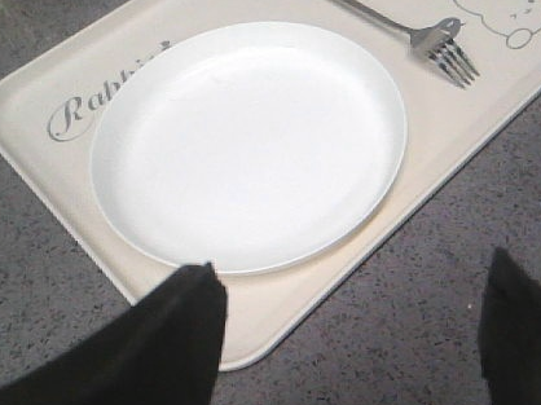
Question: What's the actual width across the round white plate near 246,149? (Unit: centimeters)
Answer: 18

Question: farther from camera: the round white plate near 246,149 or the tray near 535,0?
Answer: tray

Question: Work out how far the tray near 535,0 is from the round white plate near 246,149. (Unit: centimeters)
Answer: 23

